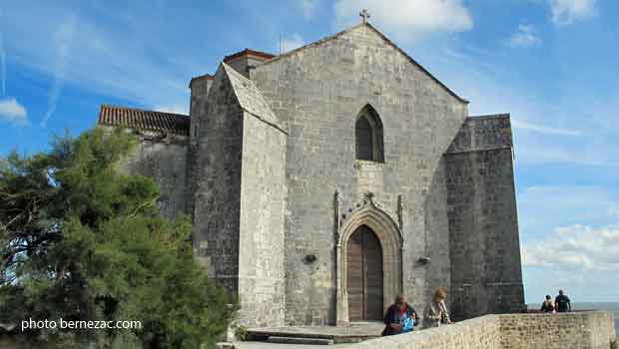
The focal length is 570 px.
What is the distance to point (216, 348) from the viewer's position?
9.85 m

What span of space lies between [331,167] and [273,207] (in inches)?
97.2

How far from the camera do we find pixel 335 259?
51.6ft

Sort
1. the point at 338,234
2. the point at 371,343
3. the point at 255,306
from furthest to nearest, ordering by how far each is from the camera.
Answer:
the point at 338,234
the point at 255,306
the point at 371,343

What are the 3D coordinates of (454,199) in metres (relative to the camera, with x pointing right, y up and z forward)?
(4.56, -0.80, 17.84)

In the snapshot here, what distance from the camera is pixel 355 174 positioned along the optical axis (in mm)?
16641

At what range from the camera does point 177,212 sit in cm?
1512

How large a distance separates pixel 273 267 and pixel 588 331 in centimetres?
863

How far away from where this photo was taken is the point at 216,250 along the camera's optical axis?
44.1ft

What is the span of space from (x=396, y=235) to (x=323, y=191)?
257cm

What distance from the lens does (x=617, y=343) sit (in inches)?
722

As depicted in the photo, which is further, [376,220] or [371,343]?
[376,220]

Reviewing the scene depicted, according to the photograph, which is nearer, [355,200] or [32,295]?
[32,295]

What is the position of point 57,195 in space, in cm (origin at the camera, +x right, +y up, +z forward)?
(-418, -36, 942)

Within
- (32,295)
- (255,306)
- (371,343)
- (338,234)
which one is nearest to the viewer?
(371,343)

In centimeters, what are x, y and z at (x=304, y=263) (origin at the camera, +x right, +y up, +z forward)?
(-15, -242, 1537)

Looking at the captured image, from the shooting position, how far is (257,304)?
44.6ft

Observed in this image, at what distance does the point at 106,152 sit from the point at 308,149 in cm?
695

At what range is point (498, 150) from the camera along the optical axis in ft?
58.1

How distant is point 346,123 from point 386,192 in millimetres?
2396

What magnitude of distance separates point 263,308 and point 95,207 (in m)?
5.64

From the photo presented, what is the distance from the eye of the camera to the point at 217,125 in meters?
14.4

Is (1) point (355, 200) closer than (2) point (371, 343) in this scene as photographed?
No
